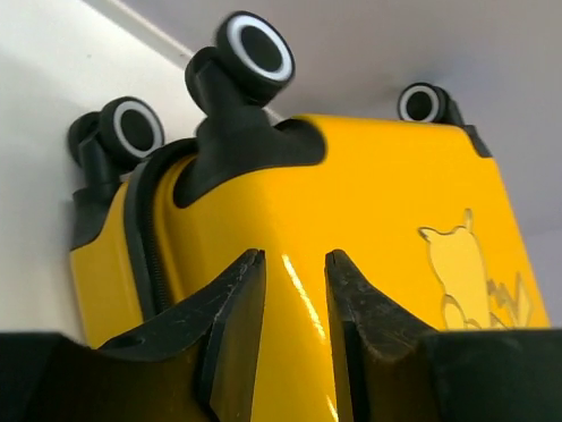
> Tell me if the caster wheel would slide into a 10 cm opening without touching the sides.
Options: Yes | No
Yes
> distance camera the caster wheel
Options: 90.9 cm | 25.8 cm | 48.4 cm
25.8 cm
